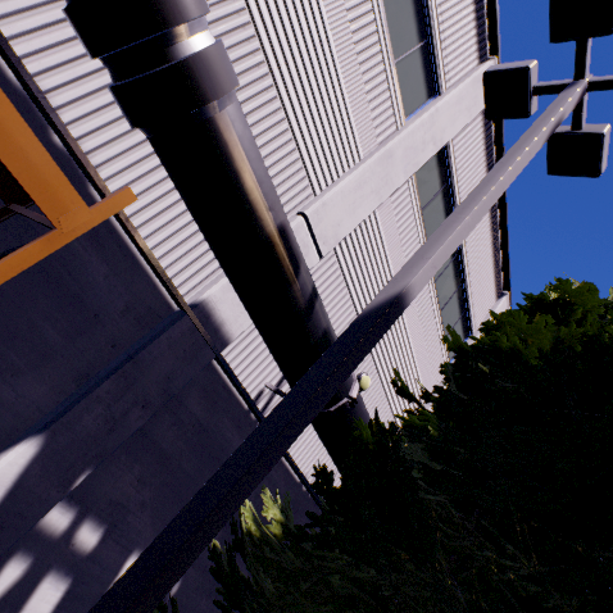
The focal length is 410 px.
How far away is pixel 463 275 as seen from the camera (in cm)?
1228

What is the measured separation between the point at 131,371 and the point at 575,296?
5.89 meters

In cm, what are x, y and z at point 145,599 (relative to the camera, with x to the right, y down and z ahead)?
(-80, 147, 217)

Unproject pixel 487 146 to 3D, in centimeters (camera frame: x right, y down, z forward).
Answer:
(517, -454, 1124)

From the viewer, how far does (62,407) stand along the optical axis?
514 centimetres

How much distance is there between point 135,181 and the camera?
16.7 ft

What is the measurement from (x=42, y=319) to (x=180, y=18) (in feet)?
11.6

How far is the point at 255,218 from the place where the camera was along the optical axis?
15.0ft

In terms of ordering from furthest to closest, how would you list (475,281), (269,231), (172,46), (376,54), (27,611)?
(475,281) > (376,54) > (27,611) > (269,231) > (172,46)

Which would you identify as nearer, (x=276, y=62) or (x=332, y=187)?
(x=276, y=62)

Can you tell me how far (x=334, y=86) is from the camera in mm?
6835

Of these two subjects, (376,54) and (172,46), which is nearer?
(172,46)

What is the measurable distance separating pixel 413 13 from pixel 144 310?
25.2 ft

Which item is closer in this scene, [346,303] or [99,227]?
[99,227]

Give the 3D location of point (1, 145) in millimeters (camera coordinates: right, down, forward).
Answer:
(-1923, -1027, 2636)

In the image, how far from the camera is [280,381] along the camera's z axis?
785 centimetres

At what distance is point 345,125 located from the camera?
286 inches

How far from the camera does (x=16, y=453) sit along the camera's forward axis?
4.85 m

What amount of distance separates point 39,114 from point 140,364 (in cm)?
310

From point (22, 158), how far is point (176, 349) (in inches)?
139

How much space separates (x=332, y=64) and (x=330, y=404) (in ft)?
18.4

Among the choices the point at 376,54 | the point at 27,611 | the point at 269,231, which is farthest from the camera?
the point at 376,54

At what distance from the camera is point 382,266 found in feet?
30.2
